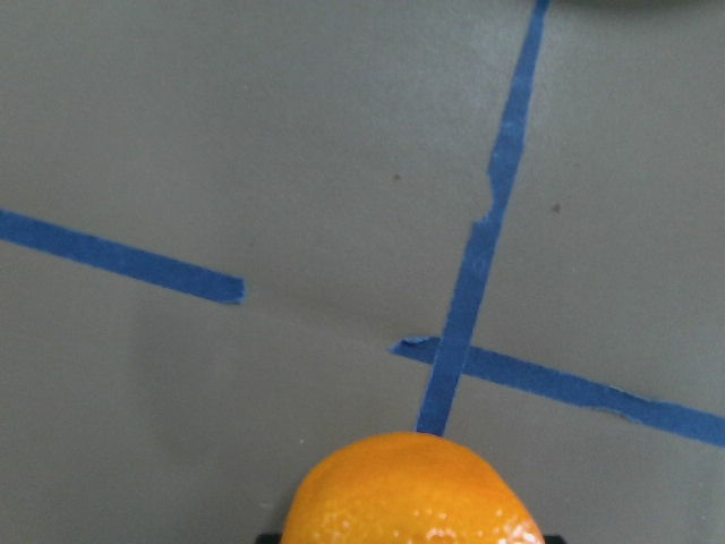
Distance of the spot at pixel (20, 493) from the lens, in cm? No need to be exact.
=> 17
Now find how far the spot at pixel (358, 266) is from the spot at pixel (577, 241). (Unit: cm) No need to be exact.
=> 8
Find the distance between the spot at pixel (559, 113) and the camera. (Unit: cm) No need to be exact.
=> 18
